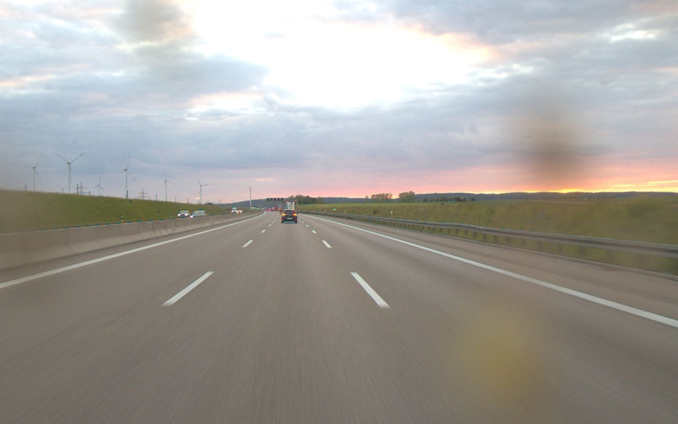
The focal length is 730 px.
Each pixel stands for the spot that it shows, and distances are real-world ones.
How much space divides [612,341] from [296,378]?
4271mm

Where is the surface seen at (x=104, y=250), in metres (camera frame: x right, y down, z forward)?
(-8.32, 1.29, 25.78)

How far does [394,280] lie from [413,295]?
2.81 meters

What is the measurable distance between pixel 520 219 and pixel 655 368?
105 ft

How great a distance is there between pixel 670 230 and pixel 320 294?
48.6 feet

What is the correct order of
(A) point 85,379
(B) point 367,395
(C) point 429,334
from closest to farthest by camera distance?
(B) point 367,395 → (A) point 85,379 → (C) point 429,334

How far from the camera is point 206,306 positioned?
1164cm

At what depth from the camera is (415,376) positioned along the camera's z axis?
22.5ft

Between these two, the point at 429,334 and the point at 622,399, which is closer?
the point at 622,399

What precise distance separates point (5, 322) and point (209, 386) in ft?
15.7

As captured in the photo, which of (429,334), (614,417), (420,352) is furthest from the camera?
(429,334)

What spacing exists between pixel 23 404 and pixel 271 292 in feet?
26.3

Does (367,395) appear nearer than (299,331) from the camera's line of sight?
Yes

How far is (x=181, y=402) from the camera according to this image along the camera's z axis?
594cm

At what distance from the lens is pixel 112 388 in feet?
20.8

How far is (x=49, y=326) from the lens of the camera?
31.5 feet

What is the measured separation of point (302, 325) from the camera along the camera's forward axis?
9.95 m

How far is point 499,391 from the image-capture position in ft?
20.9

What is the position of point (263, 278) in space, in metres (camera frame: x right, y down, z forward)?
(-1.71, 1.44, 16.50)

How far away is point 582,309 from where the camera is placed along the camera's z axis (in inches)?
466

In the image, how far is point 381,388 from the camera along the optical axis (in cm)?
639

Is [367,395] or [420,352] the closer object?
[367,395]

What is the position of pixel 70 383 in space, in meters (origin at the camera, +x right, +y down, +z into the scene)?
(-2.40, 1.47, 6.49)
